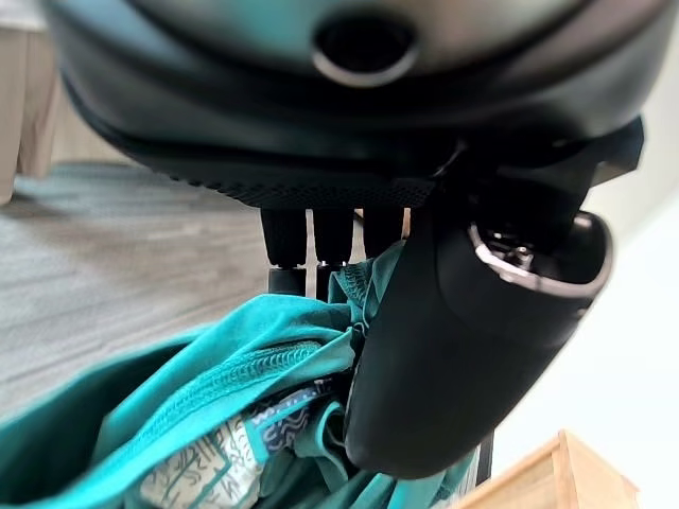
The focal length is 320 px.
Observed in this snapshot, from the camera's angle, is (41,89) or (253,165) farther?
(41,89)

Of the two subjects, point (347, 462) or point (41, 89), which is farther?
point (41, 89)

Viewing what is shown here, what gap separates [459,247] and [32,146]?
1084mm

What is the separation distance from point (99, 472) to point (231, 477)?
4.5cm

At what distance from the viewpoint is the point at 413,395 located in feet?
0.259

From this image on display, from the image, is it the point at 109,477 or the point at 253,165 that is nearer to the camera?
the point at 253,165

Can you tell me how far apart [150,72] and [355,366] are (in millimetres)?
82

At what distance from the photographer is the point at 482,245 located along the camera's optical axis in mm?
60

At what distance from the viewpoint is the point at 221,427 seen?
0.096 m

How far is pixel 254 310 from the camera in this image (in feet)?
0.335

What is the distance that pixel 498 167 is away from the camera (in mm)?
64

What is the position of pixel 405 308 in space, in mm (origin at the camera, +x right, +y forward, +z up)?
(12, 74, -9)

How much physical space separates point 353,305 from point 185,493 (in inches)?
3.08

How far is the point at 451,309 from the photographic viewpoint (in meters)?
0.065

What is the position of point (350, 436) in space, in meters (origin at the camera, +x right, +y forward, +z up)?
(-0.001, 0.093, -0.049)

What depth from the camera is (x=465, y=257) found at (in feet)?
0.201

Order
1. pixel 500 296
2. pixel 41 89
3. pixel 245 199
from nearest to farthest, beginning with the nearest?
1. pixel 500 296
2. pixel 245 199
3. pixel 41 89

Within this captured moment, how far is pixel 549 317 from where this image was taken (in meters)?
0.061

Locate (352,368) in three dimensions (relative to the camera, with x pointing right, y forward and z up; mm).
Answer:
(0, 96, -30)

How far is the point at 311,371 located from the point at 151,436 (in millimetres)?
52

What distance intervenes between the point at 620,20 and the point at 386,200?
5.7 cm

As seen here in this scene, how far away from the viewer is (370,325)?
90 mm

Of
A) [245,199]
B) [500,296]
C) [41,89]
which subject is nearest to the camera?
[500,296]
